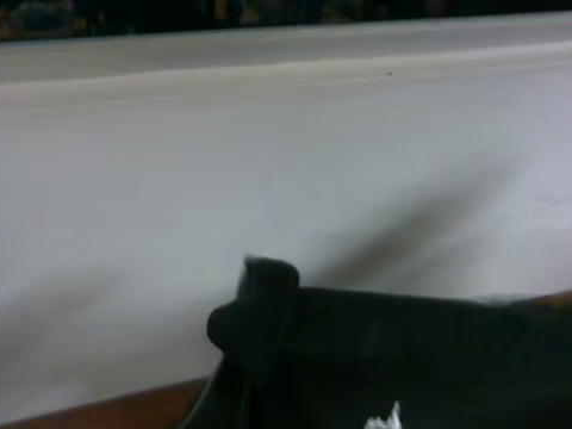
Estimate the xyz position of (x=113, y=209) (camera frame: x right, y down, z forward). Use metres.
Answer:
(-0.141, -0.004, 0.308)

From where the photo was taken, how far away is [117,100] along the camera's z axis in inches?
10.30

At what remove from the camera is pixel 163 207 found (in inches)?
12.66

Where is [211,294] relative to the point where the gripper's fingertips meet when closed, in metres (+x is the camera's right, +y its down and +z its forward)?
(-0.070, 0.050, 0.303)

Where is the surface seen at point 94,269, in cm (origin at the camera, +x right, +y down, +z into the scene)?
(-17.2, 5.0, 33.5)

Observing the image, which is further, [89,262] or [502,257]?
[502,257]

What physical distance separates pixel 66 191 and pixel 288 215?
191mm

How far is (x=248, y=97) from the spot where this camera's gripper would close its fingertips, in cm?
23.2

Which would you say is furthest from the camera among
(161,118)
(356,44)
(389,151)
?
(389,151)

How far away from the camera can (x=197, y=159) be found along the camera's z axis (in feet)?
1.005

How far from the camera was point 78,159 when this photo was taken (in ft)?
0.903

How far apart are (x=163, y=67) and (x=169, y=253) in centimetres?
16.5

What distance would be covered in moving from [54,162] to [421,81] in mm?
298

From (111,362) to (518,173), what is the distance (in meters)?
0.493

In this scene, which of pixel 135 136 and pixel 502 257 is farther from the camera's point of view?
pixel 502 257

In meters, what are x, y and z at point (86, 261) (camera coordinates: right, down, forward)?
(-0.175, 0.041, 0.328)

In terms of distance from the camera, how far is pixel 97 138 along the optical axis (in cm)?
27.2

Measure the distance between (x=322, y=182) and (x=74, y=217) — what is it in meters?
0.214

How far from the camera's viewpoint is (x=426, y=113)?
35.1 centimetres

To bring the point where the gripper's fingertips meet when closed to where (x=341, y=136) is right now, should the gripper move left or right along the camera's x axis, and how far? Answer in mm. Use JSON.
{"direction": "right", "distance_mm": 55}

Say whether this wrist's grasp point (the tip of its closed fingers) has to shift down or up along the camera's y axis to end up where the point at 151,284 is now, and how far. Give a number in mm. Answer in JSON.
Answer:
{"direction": "down", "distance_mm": 33}

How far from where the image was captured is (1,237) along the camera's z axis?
29.1cm

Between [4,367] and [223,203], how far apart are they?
283mm

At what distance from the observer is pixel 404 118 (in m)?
0.347

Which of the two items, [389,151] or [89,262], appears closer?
[89,262]

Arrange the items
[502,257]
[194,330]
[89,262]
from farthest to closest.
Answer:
[502,257] > [194,330] > [89,262]

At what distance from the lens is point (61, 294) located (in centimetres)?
33.9
